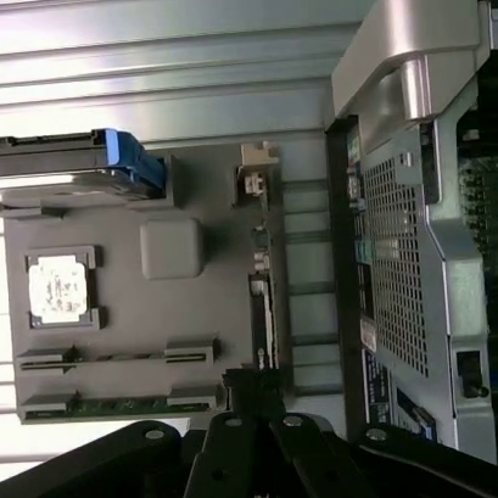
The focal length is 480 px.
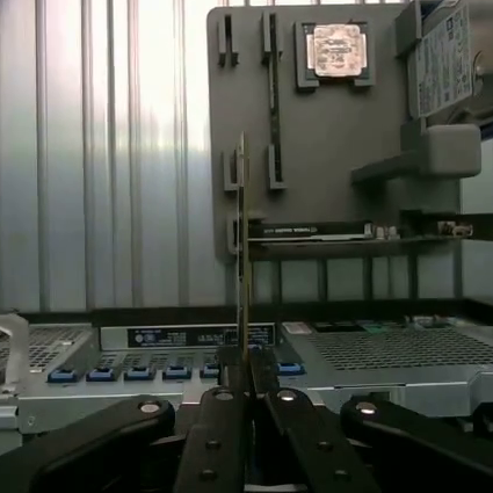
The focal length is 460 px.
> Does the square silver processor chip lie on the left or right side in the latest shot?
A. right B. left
A.
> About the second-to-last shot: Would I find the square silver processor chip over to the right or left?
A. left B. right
A.
